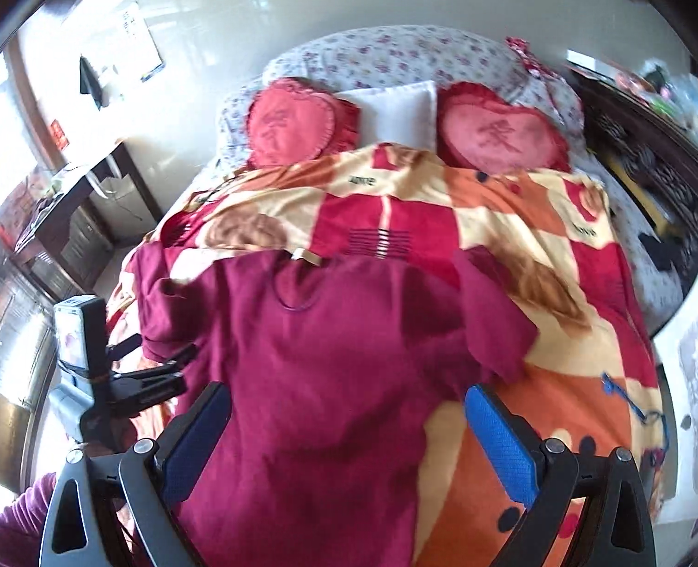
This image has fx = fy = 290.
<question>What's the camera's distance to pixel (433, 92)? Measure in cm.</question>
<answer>67.7 centimeters</answer>
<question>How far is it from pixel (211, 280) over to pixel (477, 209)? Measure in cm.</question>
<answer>47.1 centimeters</answer>
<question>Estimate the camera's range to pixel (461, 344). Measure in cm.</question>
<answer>29.9 centimeters</answer>
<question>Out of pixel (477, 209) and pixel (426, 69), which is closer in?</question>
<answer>Pixel (477, 209)</answer>
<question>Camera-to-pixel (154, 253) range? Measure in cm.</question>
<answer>51.6 centimeters</answer>
